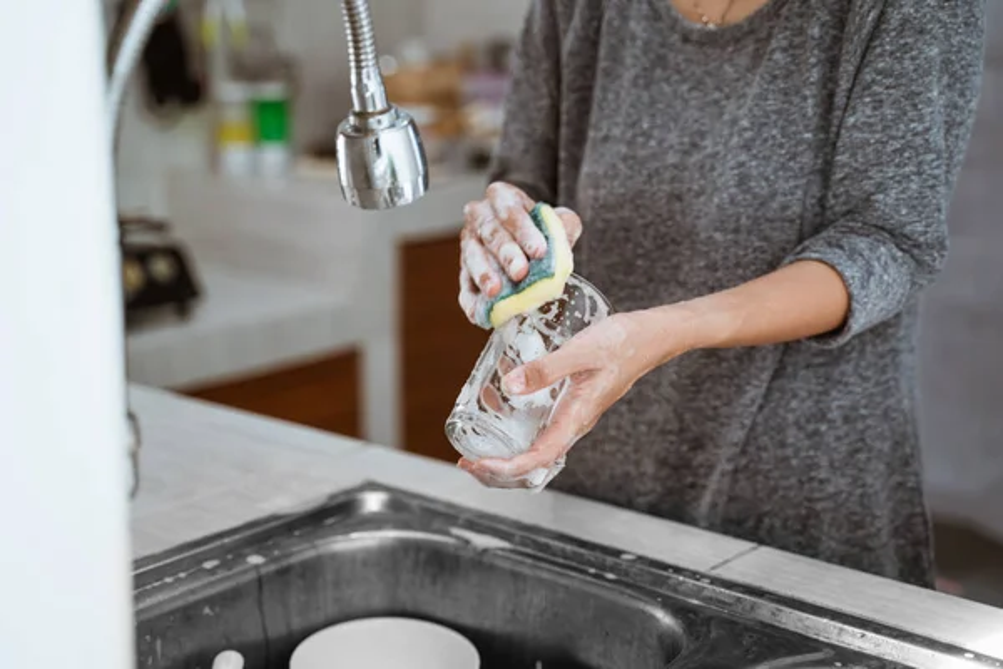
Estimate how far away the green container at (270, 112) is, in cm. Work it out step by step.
Opposite edges: (269, 81), (272, 143)
Real size ≈ 15.3 cm
Size in pixels = sqrt((272 - 269)^2 + (143 - 81)^2) = 62 px
Focal length ≈ 1300 px
Distance from the camera = focal length * real size / size in pixels = 1300 * 15.3 / 62 = 320.8 cm
